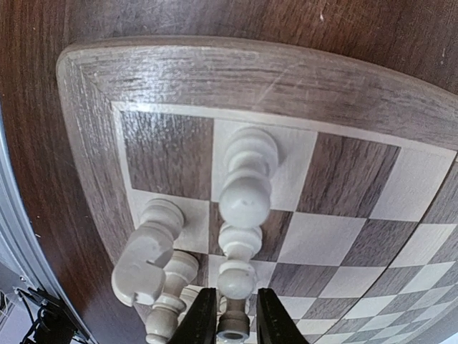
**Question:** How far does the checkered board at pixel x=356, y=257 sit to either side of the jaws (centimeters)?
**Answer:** 5 right

